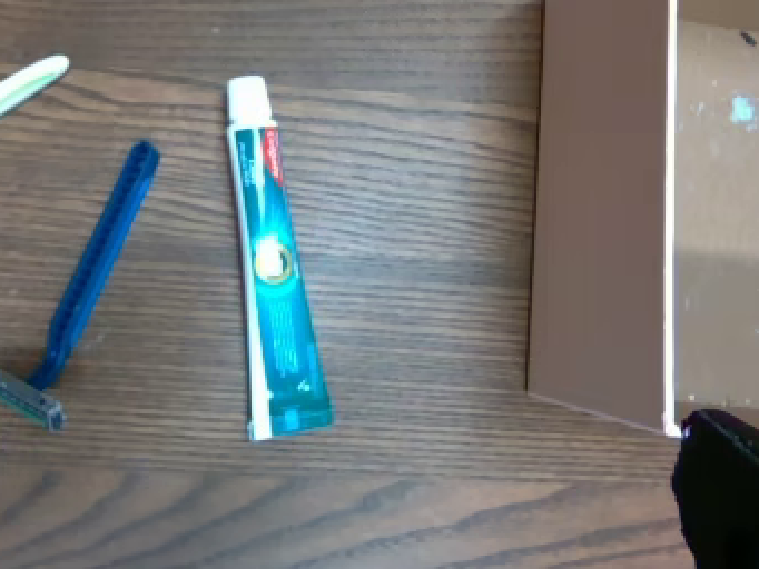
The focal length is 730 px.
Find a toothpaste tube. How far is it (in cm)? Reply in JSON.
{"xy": [290, 403], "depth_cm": 28.4}
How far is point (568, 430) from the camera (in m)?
0.307
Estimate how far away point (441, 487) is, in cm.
29.6
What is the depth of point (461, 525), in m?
0.294
